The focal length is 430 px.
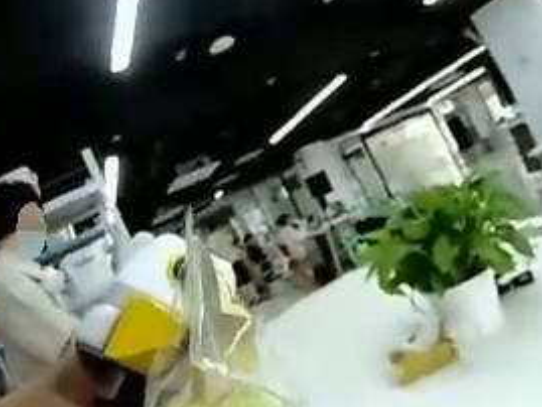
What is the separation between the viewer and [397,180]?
5.300 metres

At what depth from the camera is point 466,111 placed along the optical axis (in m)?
5.203

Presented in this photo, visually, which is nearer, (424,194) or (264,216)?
(424,194)

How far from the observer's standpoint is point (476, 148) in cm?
497.2

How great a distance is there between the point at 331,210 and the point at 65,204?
388.7 centimetres

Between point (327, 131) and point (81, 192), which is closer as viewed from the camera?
point (81, 192)

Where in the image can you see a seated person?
[21,311]

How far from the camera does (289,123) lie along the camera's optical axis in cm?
561.8

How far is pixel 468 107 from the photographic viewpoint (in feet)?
17.029

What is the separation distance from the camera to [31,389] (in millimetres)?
245

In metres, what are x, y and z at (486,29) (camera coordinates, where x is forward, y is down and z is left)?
(4.719, -2.355, -2.794)

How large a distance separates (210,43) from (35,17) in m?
1.545

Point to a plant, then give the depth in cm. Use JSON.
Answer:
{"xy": [450, 244], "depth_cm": 71.9}

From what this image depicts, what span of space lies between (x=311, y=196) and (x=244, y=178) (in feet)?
3.165

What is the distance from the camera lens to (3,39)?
209.6 cm

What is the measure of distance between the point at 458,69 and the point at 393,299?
4.940 meters

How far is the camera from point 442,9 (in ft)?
14.657

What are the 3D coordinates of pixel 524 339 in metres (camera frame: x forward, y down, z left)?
(0.651, 0.226, -0.471)
